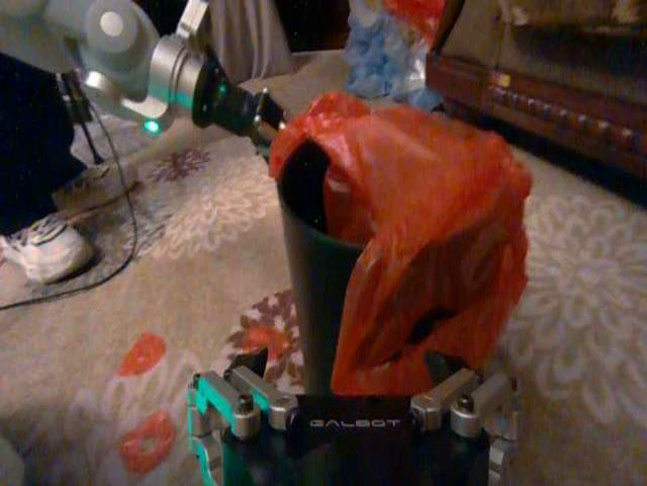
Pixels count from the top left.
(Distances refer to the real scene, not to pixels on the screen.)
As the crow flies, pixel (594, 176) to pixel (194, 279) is eighty-eight centimetres.
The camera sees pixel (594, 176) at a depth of seventy-two centimetres.
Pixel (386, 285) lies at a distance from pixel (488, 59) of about eighty-one centimetres.
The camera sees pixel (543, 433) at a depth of forty centimetres.
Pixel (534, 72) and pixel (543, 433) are sixty-one centimetres apart.
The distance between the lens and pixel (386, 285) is twenty-two centimetres.
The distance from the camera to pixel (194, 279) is sixty-seven centimetres.
